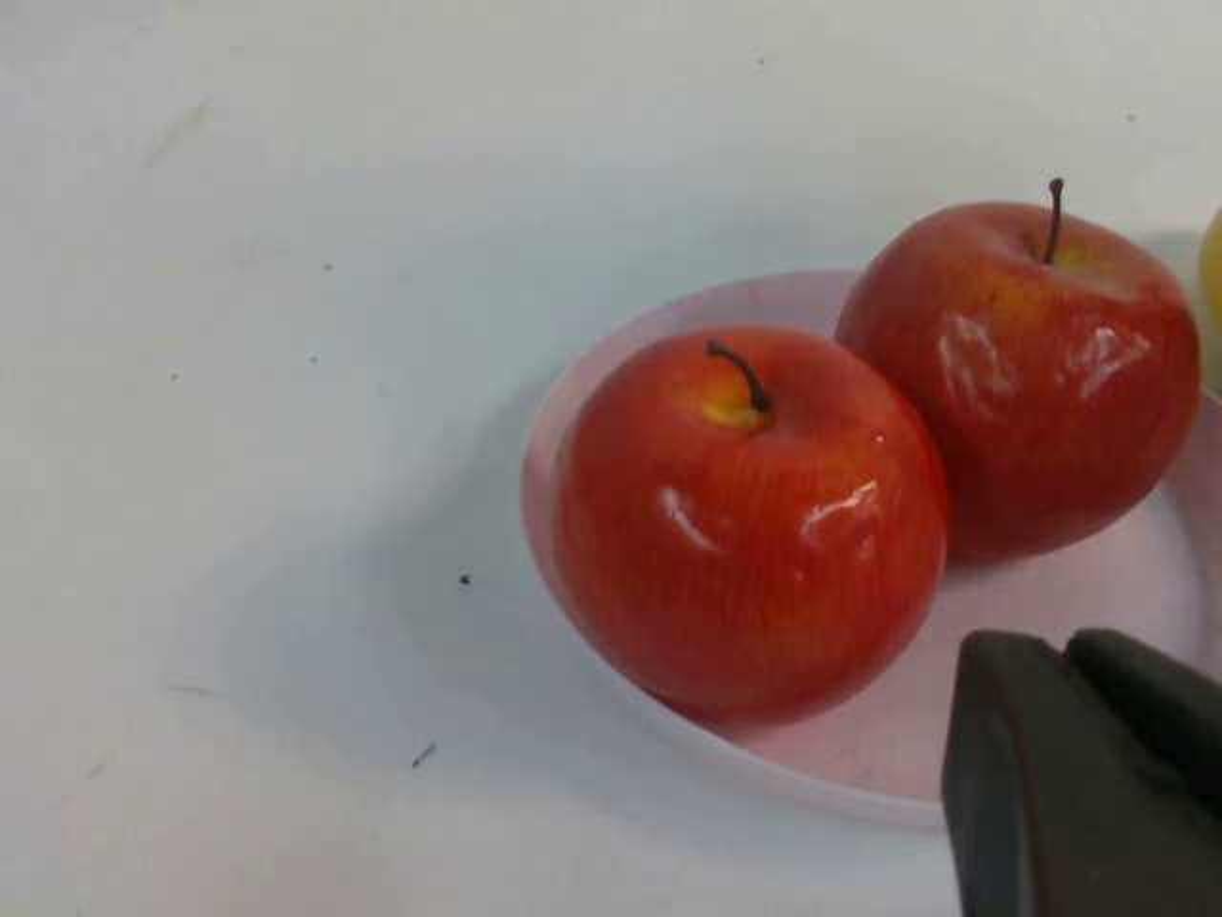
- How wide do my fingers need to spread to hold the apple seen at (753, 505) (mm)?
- My estimate is 76mm.
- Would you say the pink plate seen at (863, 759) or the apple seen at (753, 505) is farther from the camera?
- The pink plate is the farther one.
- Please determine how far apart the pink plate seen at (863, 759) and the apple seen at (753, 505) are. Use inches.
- roughly 2.9in
